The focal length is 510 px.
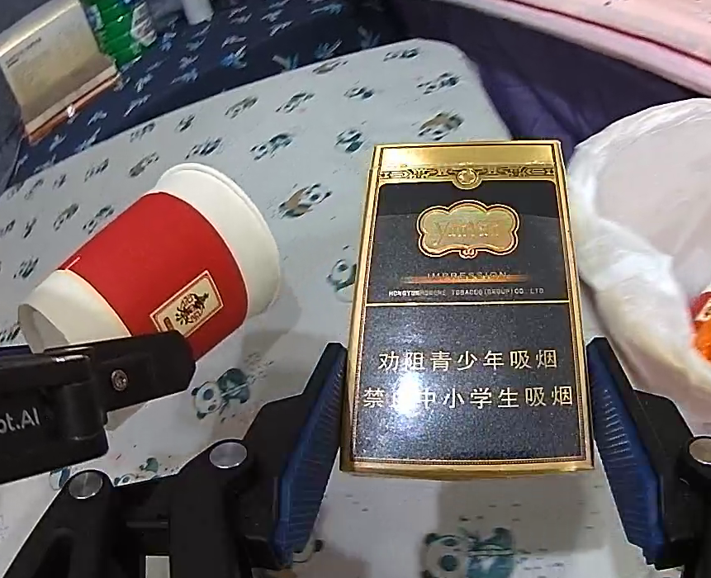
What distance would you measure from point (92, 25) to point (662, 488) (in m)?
1.121

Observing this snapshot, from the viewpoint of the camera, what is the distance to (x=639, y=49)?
0.339 meters

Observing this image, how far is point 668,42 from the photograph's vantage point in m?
0.315

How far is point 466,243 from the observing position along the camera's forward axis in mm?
124

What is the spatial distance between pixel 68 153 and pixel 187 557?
76.7cm

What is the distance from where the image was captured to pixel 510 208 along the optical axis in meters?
0.126

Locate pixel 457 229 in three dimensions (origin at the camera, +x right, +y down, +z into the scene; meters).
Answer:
(0.025, -0.015, 0.127)

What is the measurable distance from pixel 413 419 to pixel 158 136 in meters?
0.498

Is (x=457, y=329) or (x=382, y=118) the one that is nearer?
(x=457, y=329)

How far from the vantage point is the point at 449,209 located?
130mm

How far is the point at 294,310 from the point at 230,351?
0.043 meters

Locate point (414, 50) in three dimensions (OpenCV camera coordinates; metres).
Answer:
(0.053, -0.241, 0.480)

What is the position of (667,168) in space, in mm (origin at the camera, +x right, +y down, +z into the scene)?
(220, -83, 309)

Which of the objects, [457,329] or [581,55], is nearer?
[457,329]

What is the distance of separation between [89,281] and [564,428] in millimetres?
133

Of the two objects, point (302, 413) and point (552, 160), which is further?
point (552, 160)

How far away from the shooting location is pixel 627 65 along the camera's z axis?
466 mm

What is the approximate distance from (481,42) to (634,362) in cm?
66.7

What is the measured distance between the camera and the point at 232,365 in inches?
10.75

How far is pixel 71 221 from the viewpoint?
1.483 ft

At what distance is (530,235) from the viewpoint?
0.396ft

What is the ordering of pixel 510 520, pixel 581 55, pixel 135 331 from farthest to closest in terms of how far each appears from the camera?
pixel 581 55 > pixel 510 520 > pixel 135 331

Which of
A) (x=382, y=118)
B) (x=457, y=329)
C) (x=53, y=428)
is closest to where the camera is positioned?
(x=53, y=428)
